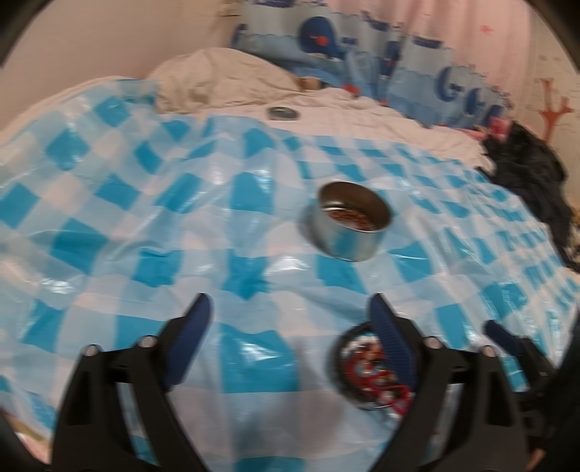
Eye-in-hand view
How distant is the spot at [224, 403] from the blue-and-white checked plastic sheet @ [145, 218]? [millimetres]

214 mm.

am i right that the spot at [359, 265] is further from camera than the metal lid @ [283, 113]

No.

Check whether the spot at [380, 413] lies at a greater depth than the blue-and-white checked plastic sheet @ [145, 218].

No.

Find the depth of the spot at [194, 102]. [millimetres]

600 mm.

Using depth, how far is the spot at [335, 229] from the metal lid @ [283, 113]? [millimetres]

566 mm.

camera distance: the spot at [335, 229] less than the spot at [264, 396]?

No.

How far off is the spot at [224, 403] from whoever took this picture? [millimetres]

117 mm.

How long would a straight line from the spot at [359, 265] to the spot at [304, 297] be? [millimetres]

83 mm.

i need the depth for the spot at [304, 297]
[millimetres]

213 mm.

